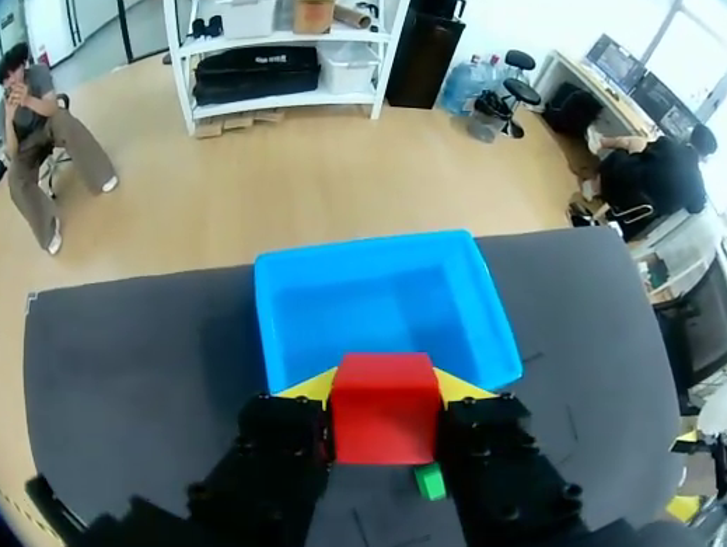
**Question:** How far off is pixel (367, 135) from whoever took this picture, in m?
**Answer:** 1.535 m

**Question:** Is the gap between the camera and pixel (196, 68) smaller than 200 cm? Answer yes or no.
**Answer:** Yes

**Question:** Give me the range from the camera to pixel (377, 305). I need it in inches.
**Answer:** 12.9 in

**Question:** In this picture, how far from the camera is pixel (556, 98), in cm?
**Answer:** 184.9 cm

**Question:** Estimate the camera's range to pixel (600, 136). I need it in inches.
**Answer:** 59.7 in

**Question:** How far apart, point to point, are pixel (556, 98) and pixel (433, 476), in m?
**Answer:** 2.875 m

